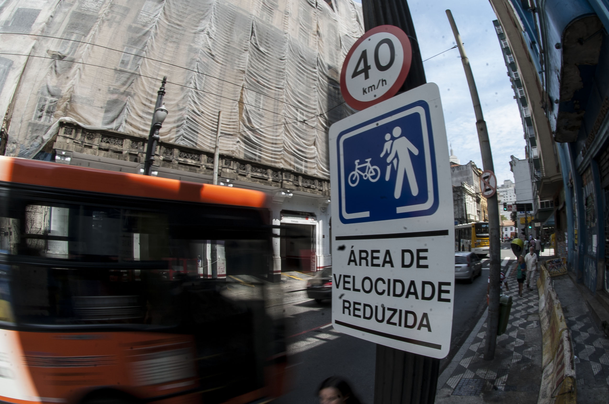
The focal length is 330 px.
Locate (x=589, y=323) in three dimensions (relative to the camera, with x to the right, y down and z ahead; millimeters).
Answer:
(5628, 2400, 6625)

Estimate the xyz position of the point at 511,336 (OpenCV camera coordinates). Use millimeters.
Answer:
(4225, 2734, 6820)

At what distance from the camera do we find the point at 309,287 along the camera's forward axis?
10.9 m

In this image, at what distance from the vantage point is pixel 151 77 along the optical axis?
16.0 meters

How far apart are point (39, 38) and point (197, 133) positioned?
763 centimetres

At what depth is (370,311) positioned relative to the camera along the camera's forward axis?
4.72ft

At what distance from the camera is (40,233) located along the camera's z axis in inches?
127

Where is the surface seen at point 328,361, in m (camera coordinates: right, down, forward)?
(0.41, 2.78, 5.83)

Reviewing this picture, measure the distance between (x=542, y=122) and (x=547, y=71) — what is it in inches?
493

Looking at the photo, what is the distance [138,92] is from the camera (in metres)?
15.7

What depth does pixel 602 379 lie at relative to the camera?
13.5ft

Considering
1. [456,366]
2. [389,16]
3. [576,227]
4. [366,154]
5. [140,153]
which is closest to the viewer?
[366,154]

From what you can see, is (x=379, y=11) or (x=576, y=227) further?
(x=576, y=227)

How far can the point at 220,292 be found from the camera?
3.99 meters

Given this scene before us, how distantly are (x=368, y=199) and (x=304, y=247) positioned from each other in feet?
67.0

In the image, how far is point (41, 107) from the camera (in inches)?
555

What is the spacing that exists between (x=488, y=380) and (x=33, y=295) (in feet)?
18.8

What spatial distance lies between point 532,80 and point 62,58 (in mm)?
23478

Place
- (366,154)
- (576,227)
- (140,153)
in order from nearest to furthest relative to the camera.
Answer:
1. (366,154)
2. (576,227)
3. (140,153)

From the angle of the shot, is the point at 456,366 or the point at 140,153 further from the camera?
the point at 140,153

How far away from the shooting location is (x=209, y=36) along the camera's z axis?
1778 centimetres

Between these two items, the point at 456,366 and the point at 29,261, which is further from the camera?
the point at 456,366

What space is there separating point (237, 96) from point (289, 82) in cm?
396
